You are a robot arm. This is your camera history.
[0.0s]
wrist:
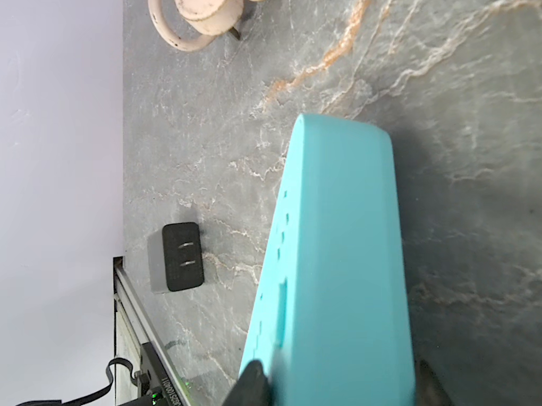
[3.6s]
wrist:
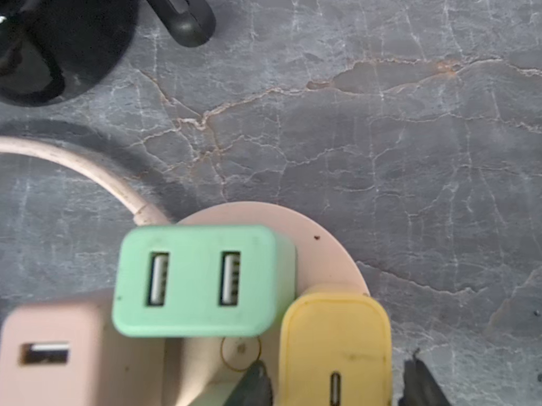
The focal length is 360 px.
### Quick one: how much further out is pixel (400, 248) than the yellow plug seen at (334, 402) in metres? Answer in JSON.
{"value_m": 0.073}

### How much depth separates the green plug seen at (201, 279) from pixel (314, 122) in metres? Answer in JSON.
{"value_m": 0.078}

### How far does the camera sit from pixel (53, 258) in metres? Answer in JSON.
{"value_m": 0.186}

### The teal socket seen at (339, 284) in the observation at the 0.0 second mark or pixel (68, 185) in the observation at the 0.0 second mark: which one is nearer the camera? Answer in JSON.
{"value": "teal socket seen at (339, 284) in the observation at the 0.0 second mark"}

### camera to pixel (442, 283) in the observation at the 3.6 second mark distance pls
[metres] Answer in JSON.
{"value_m": 0.150}

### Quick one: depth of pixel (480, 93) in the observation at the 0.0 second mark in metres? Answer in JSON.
{"value_m": 0.094}

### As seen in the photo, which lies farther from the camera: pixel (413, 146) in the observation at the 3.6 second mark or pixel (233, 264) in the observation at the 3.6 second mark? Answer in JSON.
{"value": "pixel (413, 146) in the observation at the 3.6 second mark"}

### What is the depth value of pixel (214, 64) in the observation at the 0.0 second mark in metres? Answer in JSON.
{"value_m": 0.258}

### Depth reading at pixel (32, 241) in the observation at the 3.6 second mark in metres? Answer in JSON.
{"value_m": 0.189}

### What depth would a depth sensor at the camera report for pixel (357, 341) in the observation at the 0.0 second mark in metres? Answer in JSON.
{"value_m": 0.082}

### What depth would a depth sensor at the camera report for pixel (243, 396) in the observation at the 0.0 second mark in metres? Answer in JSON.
{"value_m": 0.081}

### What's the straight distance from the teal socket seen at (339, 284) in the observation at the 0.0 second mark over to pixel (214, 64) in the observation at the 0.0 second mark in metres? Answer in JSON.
{"value_m": 0.211}

